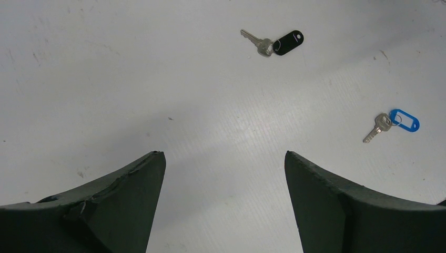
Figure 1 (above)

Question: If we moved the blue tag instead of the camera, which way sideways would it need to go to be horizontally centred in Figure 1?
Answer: Left

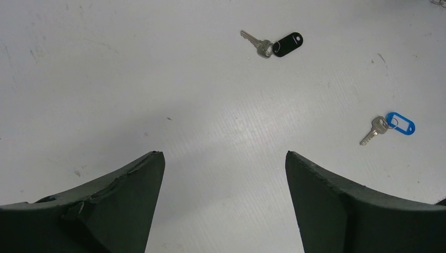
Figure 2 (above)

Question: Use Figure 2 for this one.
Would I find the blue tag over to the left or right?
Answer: Right

